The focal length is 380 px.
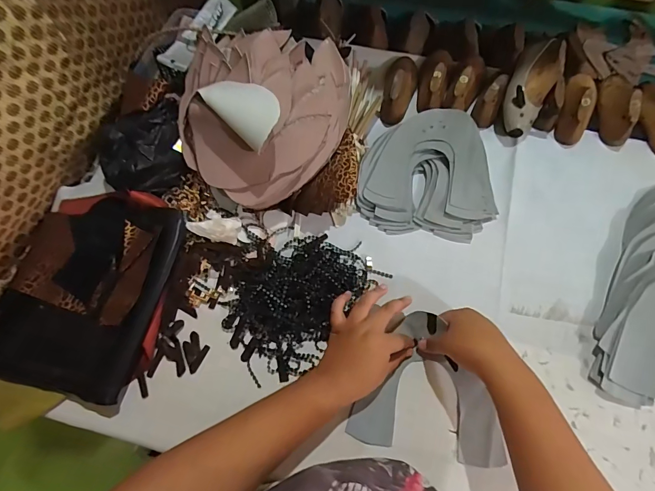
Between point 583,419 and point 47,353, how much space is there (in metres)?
0.624

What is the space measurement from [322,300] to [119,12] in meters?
0.509

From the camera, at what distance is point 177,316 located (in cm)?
48.4

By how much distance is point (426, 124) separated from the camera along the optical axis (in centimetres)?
56.7

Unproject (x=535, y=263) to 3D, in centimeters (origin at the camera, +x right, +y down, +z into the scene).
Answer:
(28.0, 2.4, 50.8)

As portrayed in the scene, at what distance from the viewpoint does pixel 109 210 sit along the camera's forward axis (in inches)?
21.05

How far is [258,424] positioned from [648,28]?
1171 mm

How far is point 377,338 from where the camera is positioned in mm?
412

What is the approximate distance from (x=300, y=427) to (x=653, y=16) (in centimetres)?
118.4

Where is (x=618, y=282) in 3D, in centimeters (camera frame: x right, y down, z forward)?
(36.9, 4.7, 47.8)

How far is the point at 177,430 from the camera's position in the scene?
1.420 feet

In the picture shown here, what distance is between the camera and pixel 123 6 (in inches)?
21.69

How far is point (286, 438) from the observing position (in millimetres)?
353

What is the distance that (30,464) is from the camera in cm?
69.7

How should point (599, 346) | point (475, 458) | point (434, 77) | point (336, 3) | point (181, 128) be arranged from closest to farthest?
1. point (475, 458)
2. point (599, 346)
3. point (181, 128)
4. point (434, 77)
5. point (336, 3)

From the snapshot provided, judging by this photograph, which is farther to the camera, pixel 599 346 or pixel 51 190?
pixel 51 190

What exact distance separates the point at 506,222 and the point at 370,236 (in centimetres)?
19.3

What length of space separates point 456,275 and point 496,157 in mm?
207

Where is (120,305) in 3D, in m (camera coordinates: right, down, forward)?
(-0.255, 0.074, 0.464)

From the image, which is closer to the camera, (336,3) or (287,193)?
(287,193)

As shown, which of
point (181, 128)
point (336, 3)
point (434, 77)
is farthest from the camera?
point (336, 3)

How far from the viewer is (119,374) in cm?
43.5

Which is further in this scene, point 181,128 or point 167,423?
point 181,128
